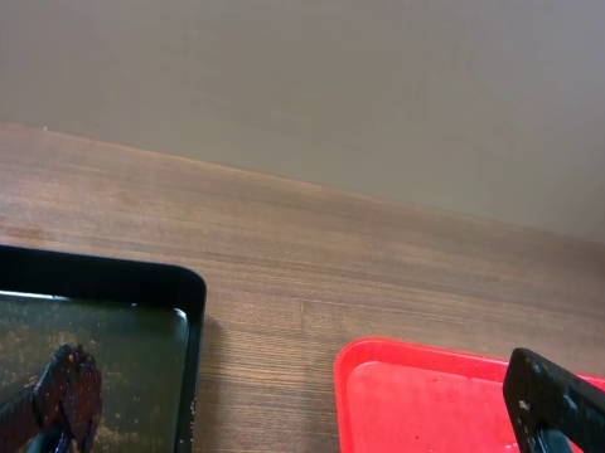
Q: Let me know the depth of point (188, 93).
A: Roughly 552 millimeters.
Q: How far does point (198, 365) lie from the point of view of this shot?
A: About 265 millimeters.
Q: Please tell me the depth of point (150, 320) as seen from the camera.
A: Close to 315 millimeters.
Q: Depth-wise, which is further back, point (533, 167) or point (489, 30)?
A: It would be point (533, 167).
